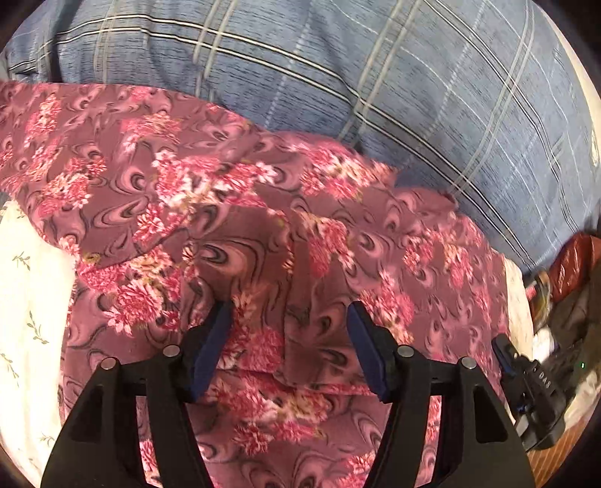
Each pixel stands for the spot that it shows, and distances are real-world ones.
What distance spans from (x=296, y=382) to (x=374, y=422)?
7.3 cm

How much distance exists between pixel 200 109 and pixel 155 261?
135mm

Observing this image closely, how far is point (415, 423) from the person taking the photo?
0.043 m

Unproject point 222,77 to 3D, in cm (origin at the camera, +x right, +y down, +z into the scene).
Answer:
(-5.8, -13.9, 14.4)

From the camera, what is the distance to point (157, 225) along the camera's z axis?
12.3 cm

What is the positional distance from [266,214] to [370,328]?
9.0 cm

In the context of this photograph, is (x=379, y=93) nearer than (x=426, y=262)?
Yes

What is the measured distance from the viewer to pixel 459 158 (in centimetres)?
18.2

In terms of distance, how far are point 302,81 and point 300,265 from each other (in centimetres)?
14.4

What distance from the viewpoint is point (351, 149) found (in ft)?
0.625

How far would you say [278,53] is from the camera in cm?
13.1

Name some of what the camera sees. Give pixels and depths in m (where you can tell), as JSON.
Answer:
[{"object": "pink floral garment", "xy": [233, 210], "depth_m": 0.136}, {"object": "blue plaid pillow", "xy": [394, 94], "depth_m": 0.150}, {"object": "cream sheet", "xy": [26, 300]}]

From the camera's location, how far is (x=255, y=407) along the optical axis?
0.346 ft

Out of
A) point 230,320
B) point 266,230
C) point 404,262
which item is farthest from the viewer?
point 404,262

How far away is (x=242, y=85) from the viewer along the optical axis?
150 millimetres

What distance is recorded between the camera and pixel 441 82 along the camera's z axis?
5.26 inches

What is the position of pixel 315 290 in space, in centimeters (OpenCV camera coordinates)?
(1.3, 2.6, 14.1)

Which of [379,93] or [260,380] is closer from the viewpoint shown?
[260,380]
